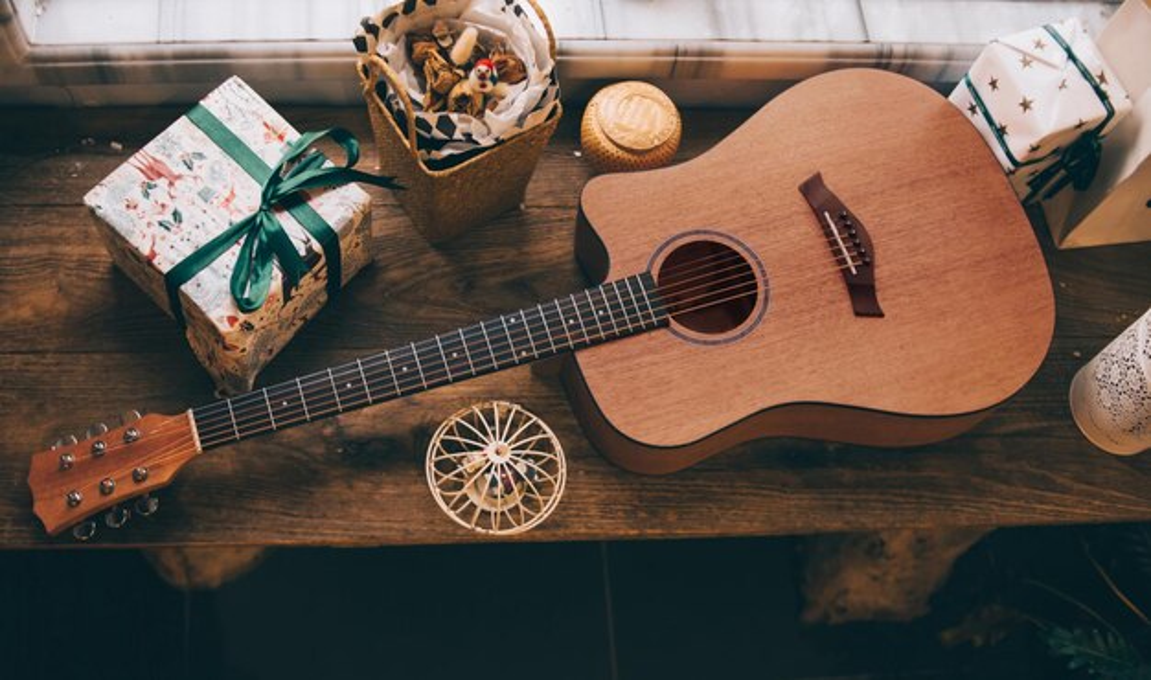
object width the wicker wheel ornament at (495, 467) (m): 0.14
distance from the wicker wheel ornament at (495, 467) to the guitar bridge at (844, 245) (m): 0.40
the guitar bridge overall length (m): 0.15
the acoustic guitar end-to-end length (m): 1.00
